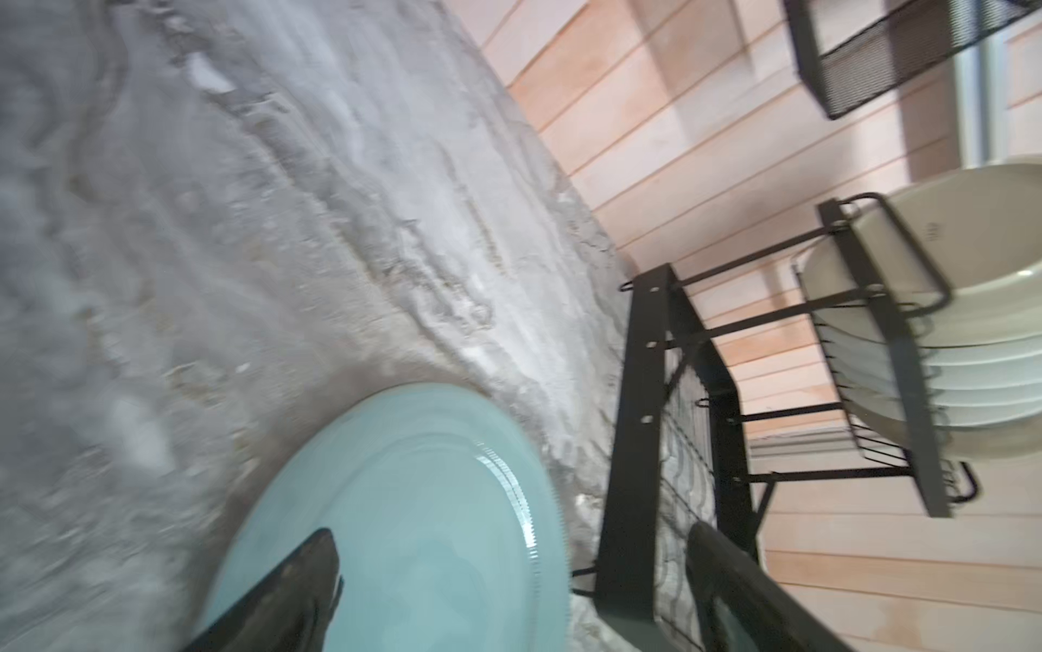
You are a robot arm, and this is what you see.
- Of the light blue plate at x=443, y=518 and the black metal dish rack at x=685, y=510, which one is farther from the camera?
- the black metal dish rack
